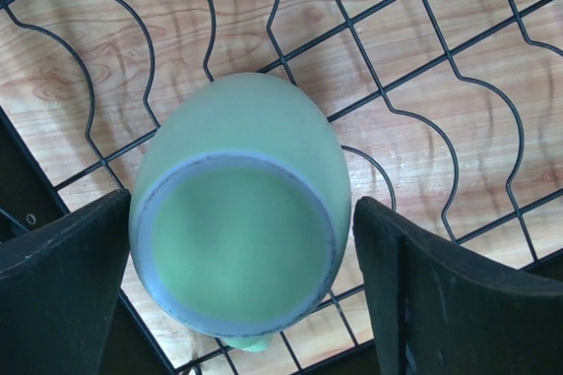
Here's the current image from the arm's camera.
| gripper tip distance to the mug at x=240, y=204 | 3.8 centimeters |
